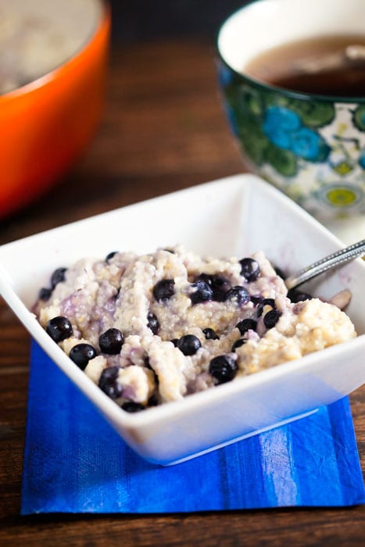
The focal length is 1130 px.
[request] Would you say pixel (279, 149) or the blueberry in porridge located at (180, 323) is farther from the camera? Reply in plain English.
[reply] Of pixel (279, 149) and the blueberry in porridge located at (180, 323), the camera is farther from pixel (279, 149).
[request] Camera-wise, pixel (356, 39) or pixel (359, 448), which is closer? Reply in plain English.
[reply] Between pixel (356, 39) and pixel (359, 448), the one closer to the camera is pixel (359, 448).
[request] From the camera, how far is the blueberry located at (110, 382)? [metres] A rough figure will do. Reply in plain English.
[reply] In camera coordinates, the blueberry located at (110, 382) has a depth of 0.41 meters.
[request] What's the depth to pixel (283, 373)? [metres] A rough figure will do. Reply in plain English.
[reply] Measured from the camera, pixel (283, 373) is 0.40 meters away.
